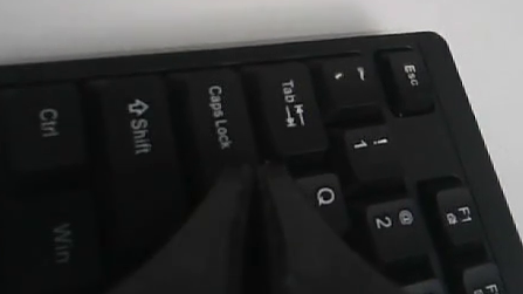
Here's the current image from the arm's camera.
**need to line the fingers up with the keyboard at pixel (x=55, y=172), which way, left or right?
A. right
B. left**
B

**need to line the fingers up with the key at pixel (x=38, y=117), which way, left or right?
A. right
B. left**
B

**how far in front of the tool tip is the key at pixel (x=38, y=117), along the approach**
0.4 inches.

